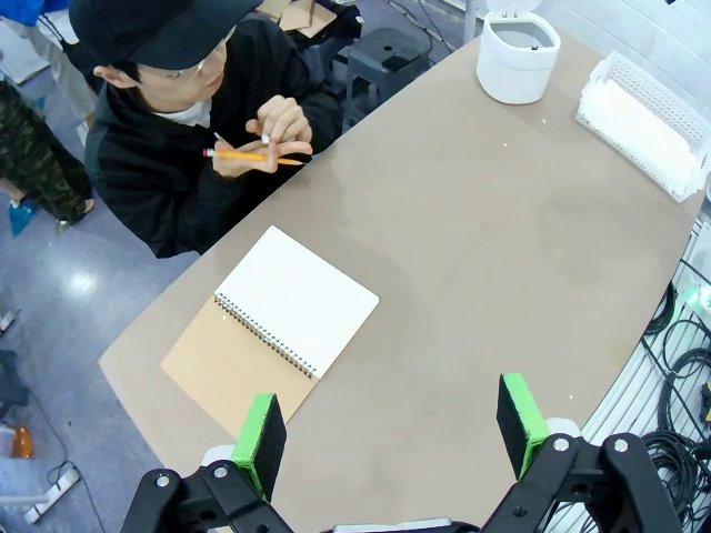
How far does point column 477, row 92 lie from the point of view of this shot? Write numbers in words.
sixty-nine centimetres
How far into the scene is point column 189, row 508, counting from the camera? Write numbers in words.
eight centimetres
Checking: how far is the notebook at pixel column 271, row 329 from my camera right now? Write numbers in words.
fifty-six centimetres
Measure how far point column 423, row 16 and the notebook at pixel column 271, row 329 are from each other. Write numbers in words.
two hundred twenty-eight centimetres
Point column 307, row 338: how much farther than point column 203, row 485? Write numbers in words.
forty-seven centimetres
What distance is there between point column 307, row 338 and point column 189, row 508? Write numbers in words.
forty-eight centimetres
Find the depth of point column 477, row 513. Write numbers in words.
forty-five centimetres
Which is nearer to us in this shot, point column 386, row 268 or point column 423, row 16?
point column 386, row 268
